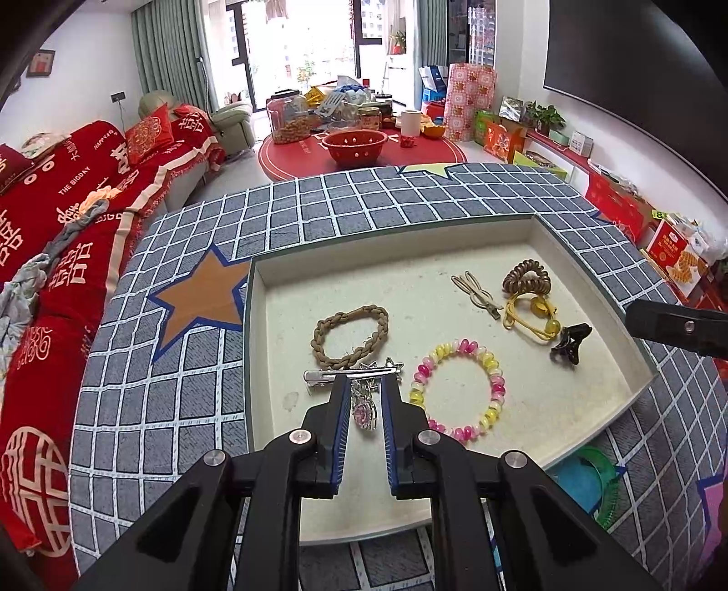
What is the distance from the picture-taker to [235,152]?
1915 millimetres

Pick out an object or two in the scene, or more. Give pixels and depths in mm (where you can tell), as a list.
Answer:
- pink-and-yellow bead bracelet [459,389]
- braided brown band [348,335]
- bunny clip [475,291]: 223 mm
- pink charm [364,411]: 166 mm
- shallow white tray [536,236]: 258 mm
- brown coil tie [526,275]

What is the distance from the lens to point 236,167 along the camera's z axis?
191.5 centimetres

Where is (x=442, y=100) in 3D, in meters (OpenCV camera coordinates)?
(0.758, -2.127, 2.177)

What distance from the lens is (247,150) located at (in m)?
2.080

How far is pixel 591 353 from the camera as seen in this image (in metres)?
0.182

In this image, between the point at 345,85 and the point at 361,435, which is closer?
the point at 361,435

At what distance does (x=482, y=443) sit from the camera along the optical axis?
149 mm

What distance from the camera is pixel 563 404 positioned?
6.23 inches

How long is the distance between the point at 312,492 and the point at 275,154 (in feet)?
3.355

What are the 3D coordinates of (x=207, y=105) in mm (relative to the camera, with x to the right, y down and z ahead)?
(-1701, -2187, 2017)

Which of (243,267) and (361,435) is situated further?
(243,267)

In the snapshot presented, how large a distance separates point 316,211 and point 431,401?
0.851 feet

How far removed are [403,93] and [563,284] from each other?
4023 mm

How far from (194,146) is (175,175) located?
497mm

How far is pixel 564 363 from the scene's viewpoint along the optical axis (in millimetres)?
178

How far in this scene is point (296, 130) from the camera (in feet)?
2.959

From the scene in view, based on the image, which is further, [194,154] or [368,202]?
[194,154]
